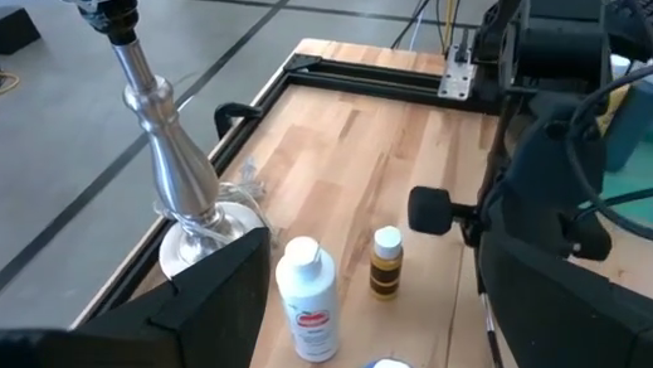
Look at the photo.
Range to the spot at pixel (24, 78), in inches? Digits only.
97.0

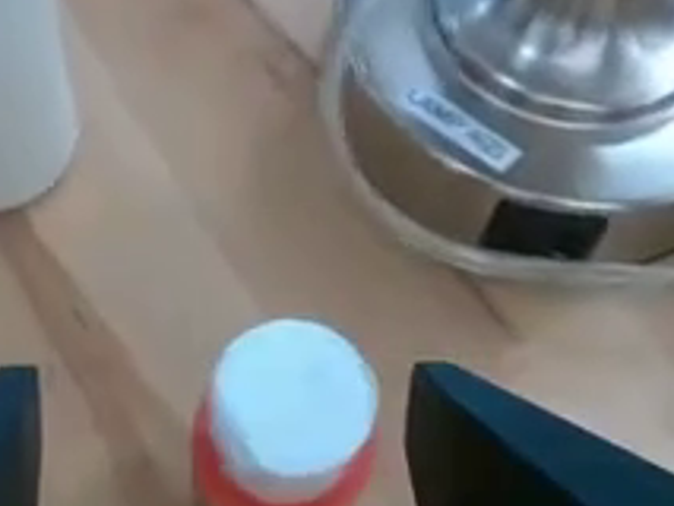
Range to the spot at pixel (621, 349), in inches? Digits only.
11.5

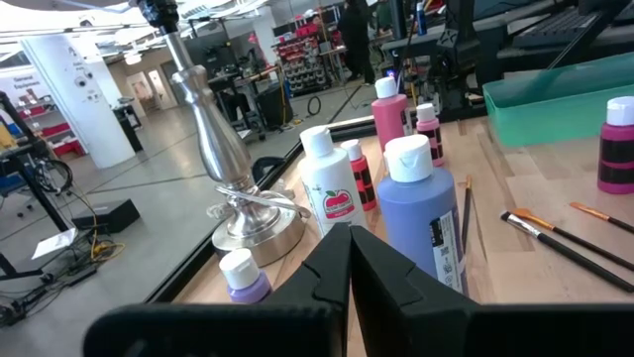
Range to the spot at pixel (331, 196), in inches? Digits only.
12.1

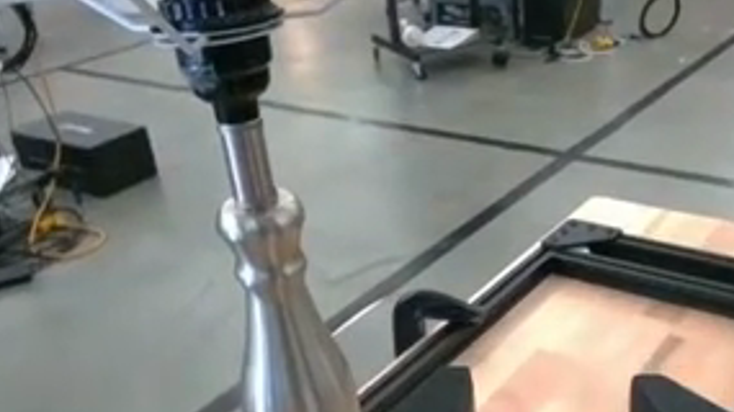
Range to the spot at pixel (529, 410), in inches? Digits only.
24.0

